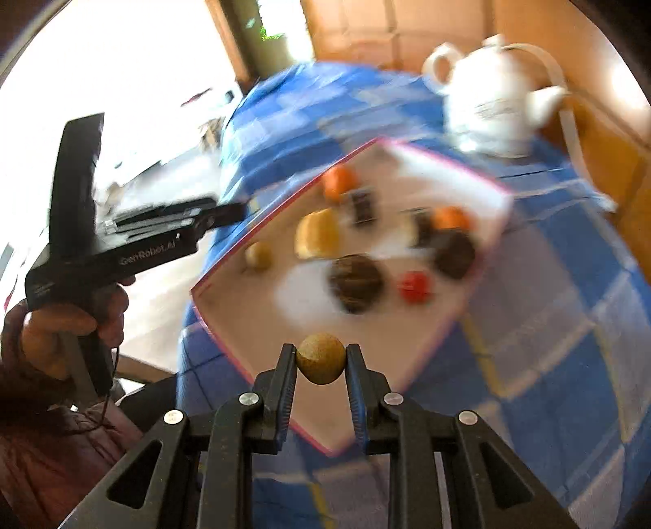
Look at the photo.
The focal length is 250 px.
The straight-line distance between the white electric kettle at (x=493, y=111) and the red tomato at (x=414, y=283) is 27.9 cm.
Looking at the pink-rimmed tray and the red tomato at (x=414, y=283), the camera sits closer to the red tomato.
Weighing the small tan round fruit at (x=322, y=353) against the white electric kettle for camera distance, the nearer is the small tan round fruit.
The estimated distance from the pink-rimmed tray at (x=249, y=313) to the small tan round fruit at (x=322, y=353) is 13.1 cm.
The breadth of the small tan round fruit at (x=322, y=353) is about 2.4 cm.
